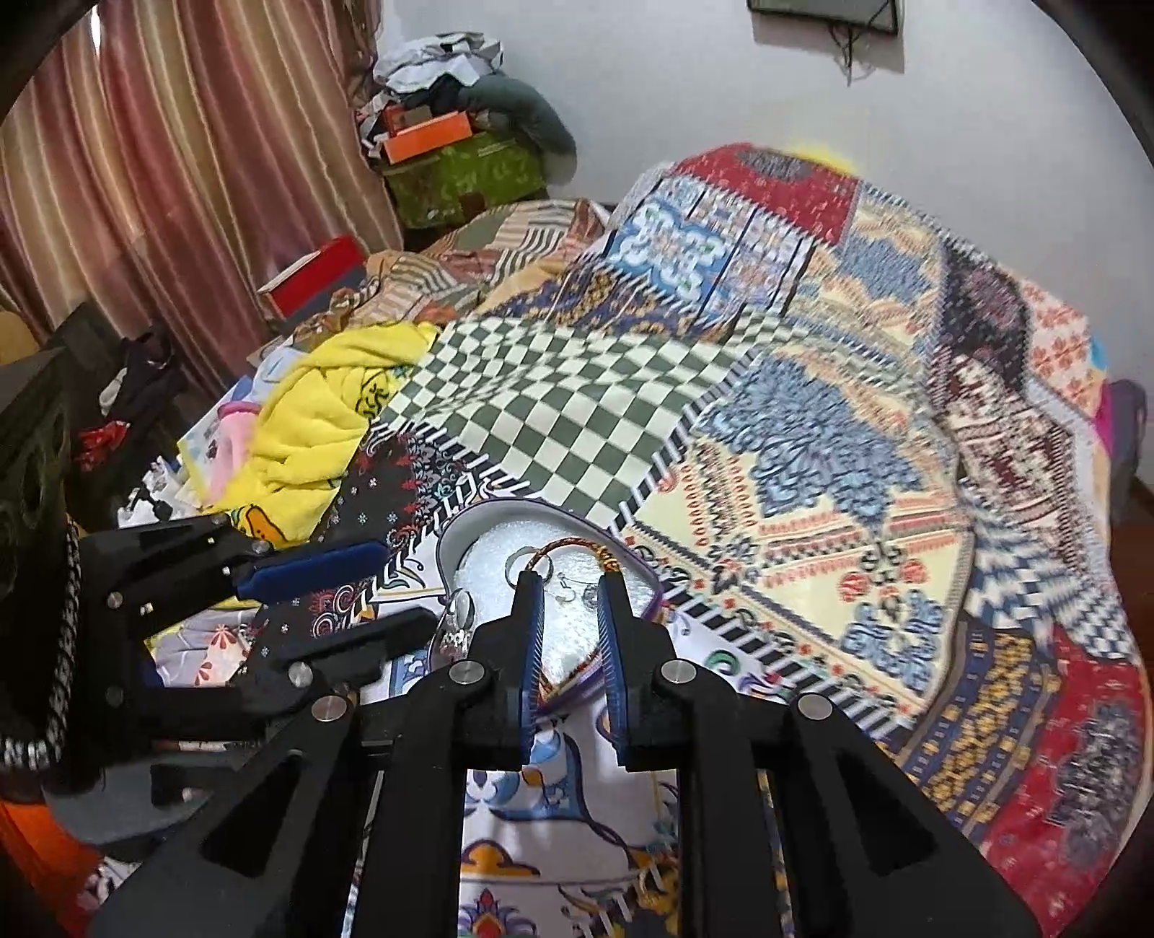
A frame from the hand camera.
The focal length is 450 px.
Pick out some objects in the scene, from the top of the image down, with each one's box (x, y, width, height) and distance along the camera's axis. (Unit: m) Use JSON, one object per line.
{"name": "orange box", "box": [384, 112, 88, 52], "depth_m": 1.049}
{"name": "green storage box", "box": [382, 131, 163, 98], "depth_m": 1.198}
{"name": "red box", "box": [257, 234, 109, 84], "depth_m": 0.920}
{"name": "yellow towel", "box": [210, 322, 228, 224], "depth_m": 0.412}
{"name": "pink cloth", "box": [208, 409, 49, 93], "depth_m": 0.542}

